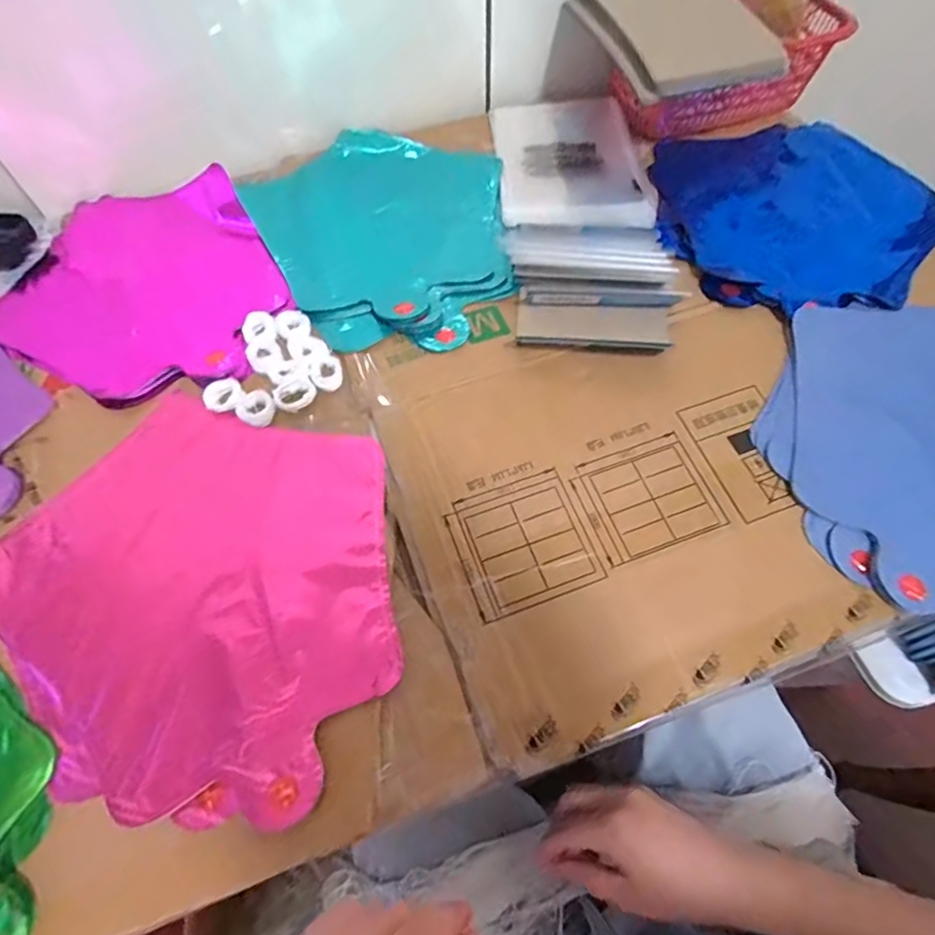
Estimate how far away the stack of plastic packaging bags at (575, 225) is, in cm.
49.4
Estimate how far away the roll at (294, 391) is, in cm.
40.2
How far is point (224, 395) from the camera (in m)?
0.393
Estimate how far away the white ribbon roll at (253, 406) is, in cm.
39.1
